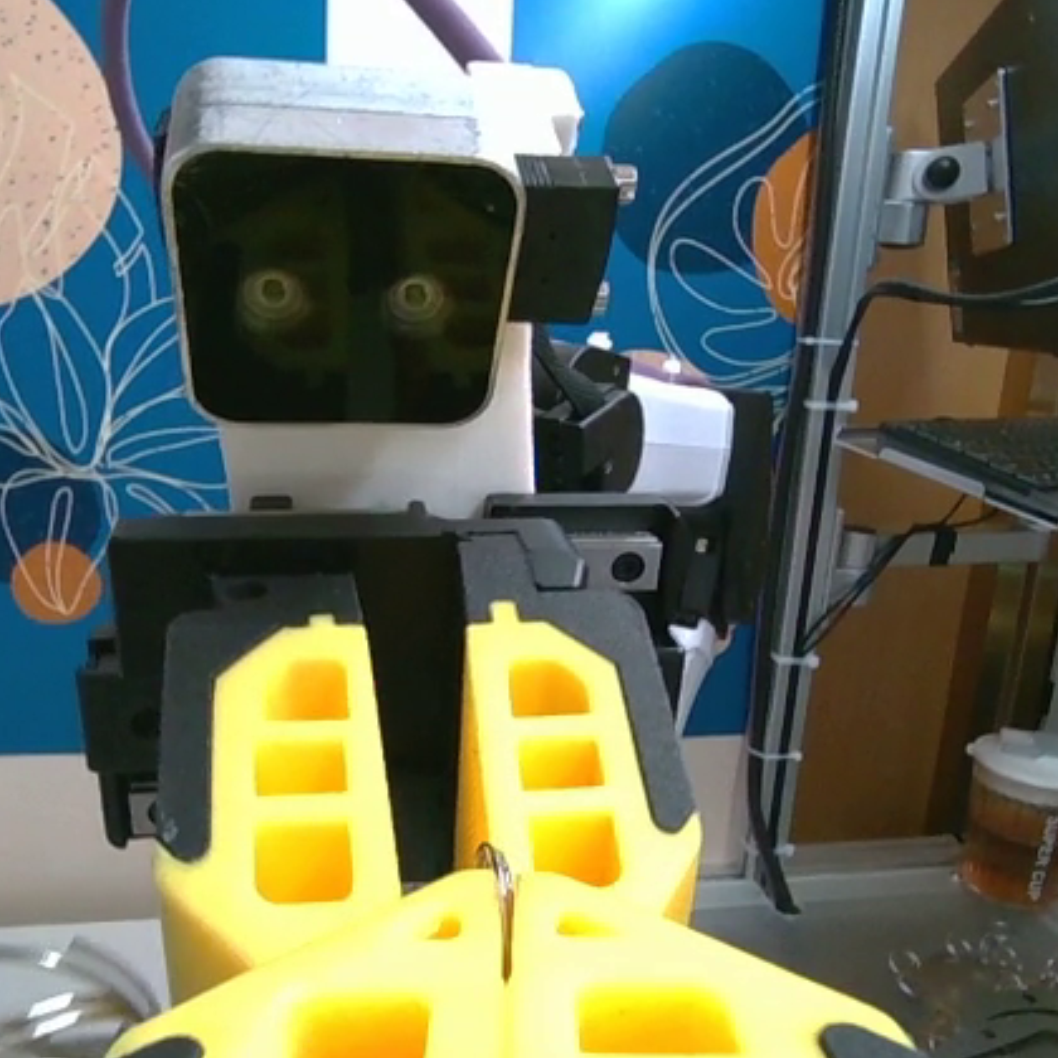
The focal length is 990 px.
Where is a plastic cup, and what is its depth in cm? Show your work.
Position in the image: (1021, 812)
Edge pixels: (1012, 903), (1037, 731)
Apparent size = √((1037 − 1012)² + (903 − 731)²) = 174 px
True size ≈ 14.5 cm
Distance from the camera = focal length × true size / apparent size = 990 × 14.5 / 174 = 82.5 cm
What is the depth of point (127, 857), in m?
0.764
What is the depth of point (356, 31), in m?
0.646
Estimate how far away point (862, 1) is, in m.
0.663
